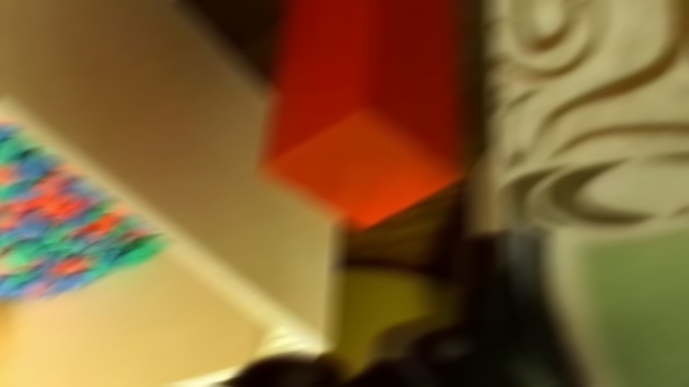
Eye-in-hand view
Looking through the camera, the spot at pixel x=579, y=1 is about 5 in away.
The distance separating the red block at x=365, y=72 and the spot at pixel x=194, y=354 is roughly 4 in.
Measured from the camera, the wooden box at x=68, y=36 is 8 in away.
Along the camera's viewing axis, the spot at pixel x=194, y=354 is 10 in out.
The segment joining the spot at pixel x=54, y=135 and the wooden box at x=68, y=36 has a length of 1 in.
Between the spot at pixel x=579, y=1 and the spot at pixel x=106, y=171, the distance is 4 in.
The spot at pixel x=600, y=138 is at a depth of 5 in.
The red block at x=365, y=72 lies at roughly 7 in from the camera.
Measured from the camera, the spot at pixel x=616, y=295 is 5 in away.
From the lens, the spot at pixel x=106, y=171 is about 8 in away.
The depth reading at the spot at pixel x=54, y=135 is 7 in.
